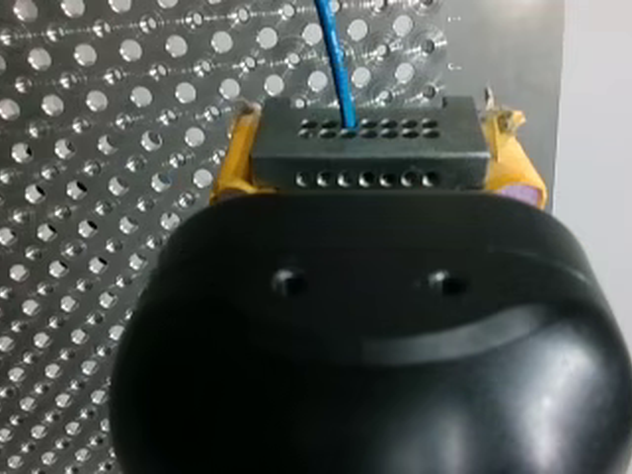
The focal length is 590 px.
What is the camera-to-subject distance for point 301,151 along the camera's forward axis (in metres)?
0.120

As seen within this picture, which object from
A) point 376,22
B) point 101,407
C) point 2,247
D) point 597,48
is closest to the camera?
point 376,22

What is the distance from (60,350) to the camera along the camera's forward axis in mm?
330

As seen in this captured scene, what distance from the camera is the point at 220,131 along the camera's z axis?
285 millimetres

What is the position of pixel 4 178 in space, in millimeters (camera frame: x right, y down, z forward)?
(-150, -28, 296)

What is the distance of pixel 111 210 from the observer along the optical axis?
0.987 ft

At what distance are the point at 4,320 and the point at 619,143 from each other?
45.1 centimetres

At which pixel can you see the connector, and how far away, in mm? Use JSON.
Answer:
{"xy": [370, 143], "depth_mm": 121}

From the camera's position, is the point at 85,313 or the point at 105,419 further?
the point at 105,419

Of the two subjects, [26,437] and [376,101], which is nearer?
[376,101]

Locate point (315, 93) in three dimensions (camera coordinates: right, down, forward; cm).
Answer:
(0.0, -6.7, 27.8)

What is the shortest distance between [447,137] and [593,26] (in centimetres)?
38.2

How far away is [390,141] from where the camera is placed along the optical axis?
12.1 centimetres

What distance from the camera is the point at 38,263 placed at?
311 mm

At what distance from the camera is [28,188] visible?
297mm

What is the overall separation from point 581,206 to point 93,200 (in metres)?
0.385

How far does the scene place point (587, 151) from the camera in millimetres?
467

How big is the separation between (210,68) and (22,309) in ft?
0.535
